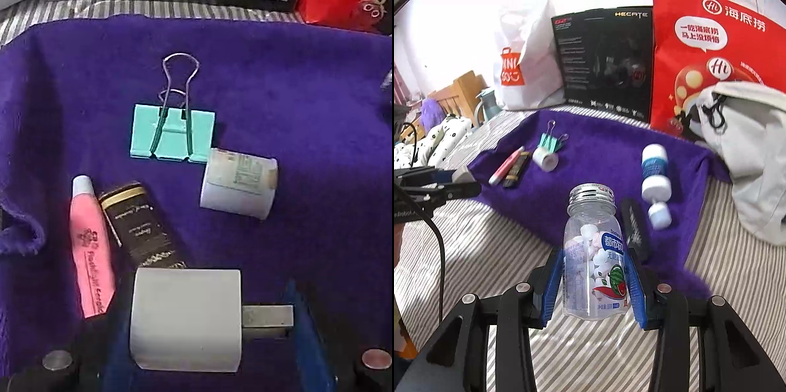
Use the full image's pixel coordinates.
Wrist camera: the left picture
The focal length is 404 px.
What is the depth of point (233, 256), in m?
0.19
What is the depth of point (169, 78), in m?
0.24
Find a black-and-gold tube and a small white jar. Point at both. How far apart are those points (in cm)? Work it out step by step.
Black-and-gold tube: pixel (140, 227), depth ≈ 17.5 cm
Small white jar: pixel (239, 181), depth ≈ 17.9 cm
Difference across the image ≈ 4.8 cm
Depth difference = 17.9 - 17.5 = 0.4 cm
Total distance = sqrt(difference across the image^2 + depth difference^2) = sqrt(4.8^2 + 0.4^2) = 4.8 cm
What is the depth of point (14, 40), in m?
0.20
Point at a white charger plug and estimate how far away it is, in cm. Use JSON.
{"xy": [186, 319], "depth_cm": 9.6}
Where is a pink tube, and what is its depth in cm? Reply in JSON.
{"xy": [89, 250], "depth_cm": 16.2}
